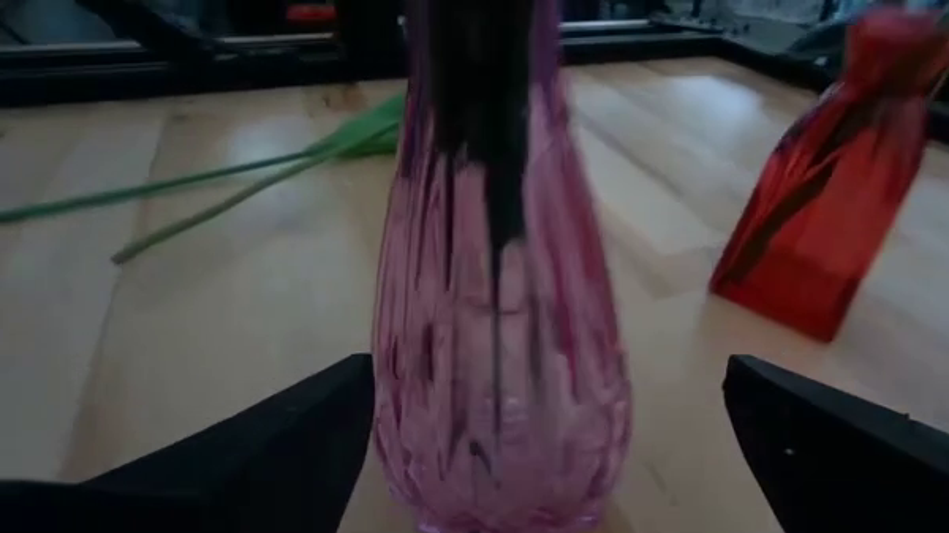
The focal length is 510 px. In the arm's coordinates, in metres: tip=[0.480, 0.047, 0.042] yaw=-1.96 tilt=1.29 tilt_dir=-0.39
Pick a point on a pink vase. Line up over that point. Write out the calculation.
Pink vase: at (500, 317)
Where the gripper would land: (557, 375)
Offset right in the picture: about -0.012 m
Offset up in the picture: about -0.002 m
Picture right, in the arm's axes = (cos(yaw), sin(yaw)) = (cos(-1.96), sin(-1.96)) = (-0.379, -0.925)
Picture up, in the arm's axes = (-sin(yaw), cos(yaw)) = (0.925, -0.379)
Move = offset right * picture right + offset up * picture up = -0.012 * (-0.379, -0.925) + (-0.002) * (0.925, -0.379) = (0.003, 0.012) m
Goal = tip + move = (0.480, 0.047) + (0.003, 0.012) = (0.483, 0.059) m
Length of the move = sqrt(0.003^2 + 0.012^2) = 0.012 m
Lined up before moving (within 0.02 m)? 0.012 < 0.02, so yes
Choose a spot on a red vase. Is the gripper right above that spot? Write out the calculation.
Red vase: at (826, 206)
Where the gripper would land: (557, 375)
Offset right in the picture: about 0.102 m
Offset up in the picture: about 0.087 m
Picture right, in the arm's axes = (cos(yaw), sin(yaw)) = (cos(-1.96), sin(-1.96)) = (-0.379, -0.925)
Picture up, in the arm's axes = (-sin(yaw), cos(yaw)) = (0.925, -0.379)
Move = offset right * picture right + offset up * picture up = 0.102 * (-0.379, -0.925) + 0.087 * (0.925, -0.379) = (0.042, -0.127) m
Goal = tip + move = (0.480, 0.047) + (0.042, -0.127) = (0.522, -0.080) m
Length of the move = sqrt(0.042^2 + (-0.127)^2) = 0.134 m
Lined up (within 0.02 m)? 0.134 >= 0.02, so no
